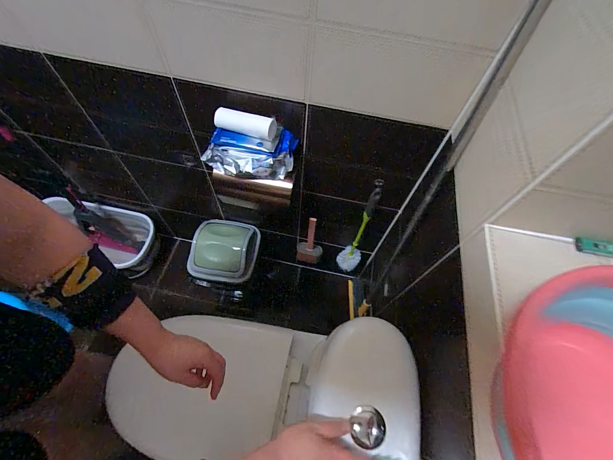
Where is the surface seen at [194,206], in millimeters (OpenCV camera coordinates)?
(-446, -92, 1132)

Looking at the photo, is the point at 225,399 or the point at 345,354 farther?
the point at 225,399

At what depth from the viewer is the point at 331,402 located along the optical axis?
17.83 inches

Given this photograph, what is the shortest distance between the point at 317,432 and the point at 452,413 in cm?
26.2

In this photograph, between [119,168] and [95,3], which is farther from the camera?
[119,168]

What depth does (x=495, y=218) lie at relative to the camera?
37.7 centimetres

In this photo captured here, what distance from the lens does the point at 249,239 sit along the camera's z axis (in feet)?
3.31

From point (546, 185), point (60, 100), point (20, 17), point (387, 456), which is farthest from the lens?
point (60, 100)

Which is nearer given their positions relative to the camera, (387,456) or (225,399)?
(387,456)

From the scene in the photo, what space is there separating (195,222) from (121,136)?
0.45 meters

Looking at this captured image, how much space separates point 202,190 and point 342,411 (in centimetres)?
86.2

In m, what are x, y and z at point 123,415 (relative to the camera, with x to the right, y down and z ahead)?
(-0.461, 0.467, 0.713)

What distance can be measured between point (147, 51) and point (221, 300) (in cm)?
103.1

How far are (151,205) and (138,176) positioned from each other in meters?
0.16

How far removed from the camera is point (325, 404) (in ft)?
1.48

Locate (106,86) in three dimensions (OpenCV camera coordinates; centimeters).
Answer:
(-50.3, -36.1, 71.4)

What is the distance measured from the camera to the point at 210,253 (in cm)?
99.4

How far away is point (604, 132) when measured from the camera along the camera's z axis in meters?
0.25

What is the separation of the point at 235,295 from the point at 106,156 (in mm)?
757

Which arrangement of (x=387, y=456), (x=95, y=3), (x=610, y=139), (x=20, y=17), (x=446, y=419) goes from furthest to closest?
(x=20, y=17)
(x=95, y=3)
(x=446, y=419)
(x=387, y=456)
(x=610, y=139)

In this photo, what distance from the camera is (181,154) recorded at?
0.86m

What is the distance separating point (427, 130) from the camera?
59.5 cm

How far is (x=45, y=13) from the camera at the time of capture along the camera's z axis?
0.61 metres
